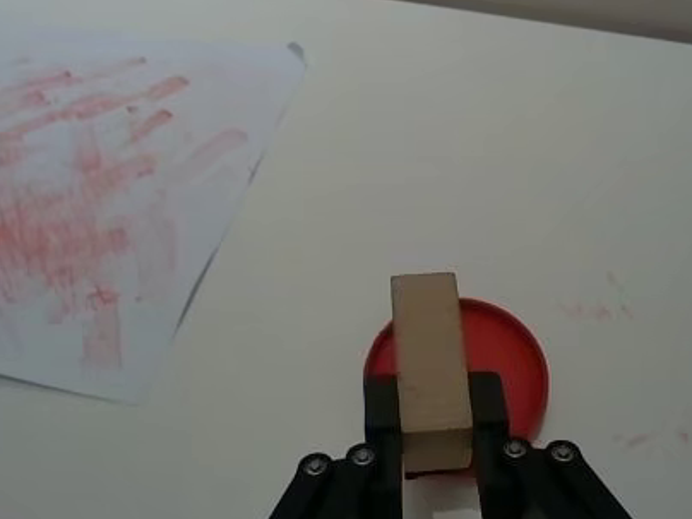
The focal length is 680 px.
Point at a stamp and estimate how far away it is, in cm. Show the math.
Pixel: (430, 365)
Opposite edges: (424, 274), (439, 469)
Span in the image = √((439 - 424)² + (469 - 274)²) = 196 px
True span ≈ 5.0 cm
Distance from the camera = focal length × true span / span in the image = 680 × 5.0 / 196 = 17.3 cm
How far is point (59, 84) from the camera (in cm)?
34.8
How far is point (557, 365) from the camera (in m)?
0.25
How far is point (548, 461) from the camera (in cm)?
14.6
